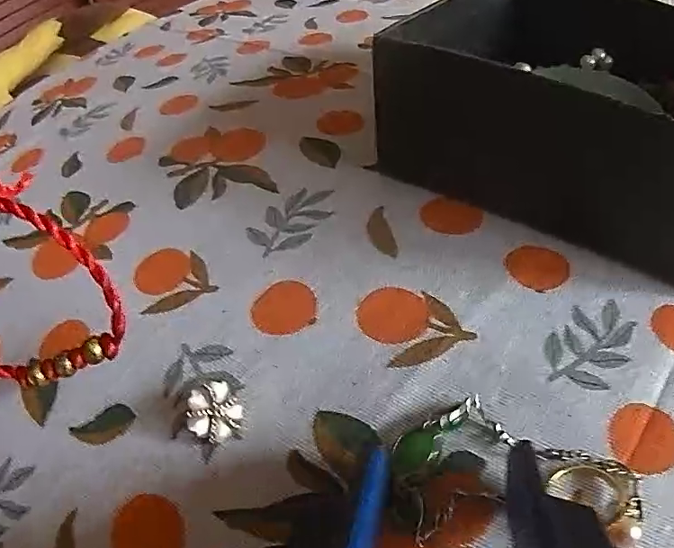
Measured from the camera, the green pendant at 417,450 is 5.0 inches away.
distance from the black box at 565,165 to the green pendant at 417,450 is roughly 3.8 inches
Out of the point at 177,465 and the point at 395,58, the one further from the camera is the point at 395,58.
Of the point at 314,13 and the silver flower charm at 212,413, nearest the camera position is the silver flower charm at 212,413.
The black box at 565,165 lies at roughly 6.1 inches from the camera.
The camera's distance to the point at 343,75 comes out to 10.9 inches.
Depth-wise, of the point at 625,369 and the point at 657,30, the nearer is the point at 625,369.
